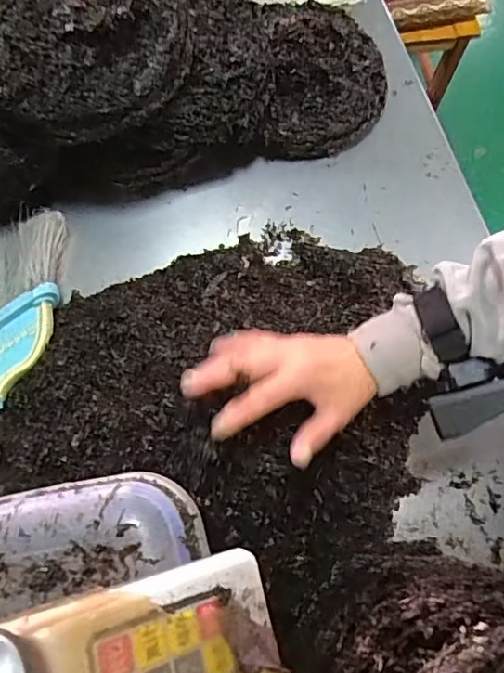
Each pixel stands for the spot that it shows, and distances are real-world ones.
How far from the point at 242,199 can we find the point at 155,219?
0.099 metres

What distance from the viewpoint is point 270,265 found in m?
0.559

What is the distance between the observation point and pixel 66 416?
464mm

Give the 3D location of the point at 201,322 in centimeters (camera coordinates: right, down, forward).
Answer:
(-4.5, -1.5, 49.5)

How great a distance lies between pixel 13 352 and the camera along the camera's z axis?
0.516m

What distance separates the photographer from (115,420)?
458 millimetres

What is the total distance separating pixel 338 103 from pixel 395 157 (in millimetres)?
93

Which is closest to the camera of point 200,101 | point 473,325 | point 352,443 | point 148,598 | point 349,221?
point 148,598

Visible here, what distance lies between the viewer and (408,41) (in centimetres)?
93.1

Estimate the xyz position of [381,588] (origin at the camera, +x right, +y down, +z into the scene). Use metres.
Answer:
(0.088, 0.166, 0.367)

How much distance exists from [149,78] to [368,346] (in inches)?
12.24

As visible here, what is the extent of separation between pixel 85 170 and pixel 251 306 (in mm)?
246

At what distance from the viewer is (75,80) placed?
46.9 centimetres

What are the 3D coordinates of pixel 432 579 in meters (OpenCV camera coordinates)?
(0.118, 0.156, 0.356)

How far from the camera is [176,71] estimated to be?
48.6 cm

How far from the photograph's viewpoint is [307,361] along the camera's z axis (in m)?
0.381

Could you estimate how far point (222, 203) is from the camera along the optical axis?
587 mm

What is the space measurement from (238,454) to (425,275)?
0.284 meters

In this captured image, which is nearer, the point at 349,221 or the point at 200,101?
the point at 200,101

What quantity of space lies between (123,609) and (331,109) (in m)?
0.517

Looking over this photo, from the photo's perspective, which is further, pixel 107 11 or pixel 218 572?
pixel 107 11

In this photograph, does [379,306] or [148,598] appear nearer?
[148,598]

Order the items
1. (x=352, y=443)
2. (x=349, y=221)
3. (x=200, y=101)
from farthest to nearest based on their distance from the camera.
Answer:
(x=349, y=221), (x=200, y=101), (x=352, y=443)
